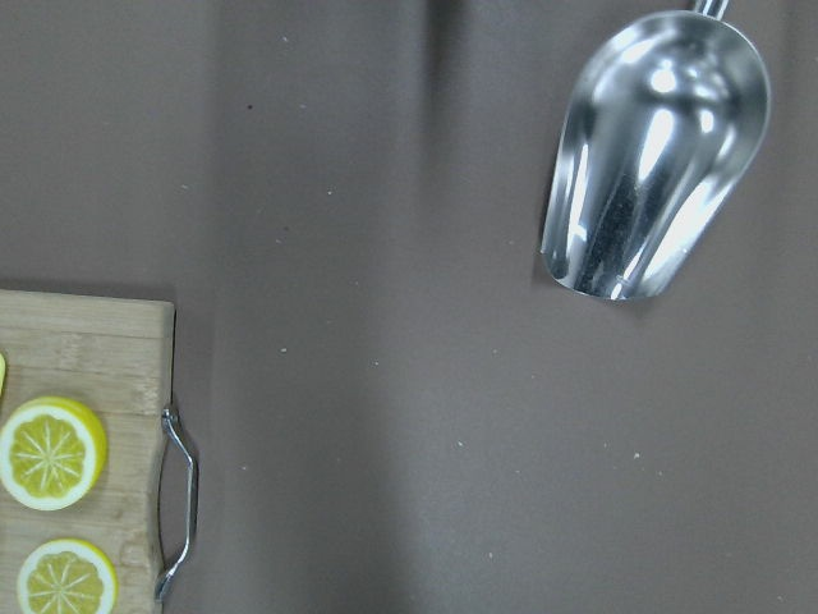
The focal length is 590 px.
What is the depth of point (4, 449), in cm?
32.5
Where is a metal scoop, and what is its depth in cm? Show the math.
Pixel: (669, 111)
Edges: (572, 94), (725, 197)
Apparent span = sqrt((725 - 572)^2 + (197 - 94)^2) = 184 px
True span ≈ 9.7 cm
Depth = focal length * true span / apparent span = 590 * 9.7 / 184 = 31.1 cm
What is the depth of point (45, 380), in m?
0.34
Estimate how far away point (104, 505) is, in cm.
33.9
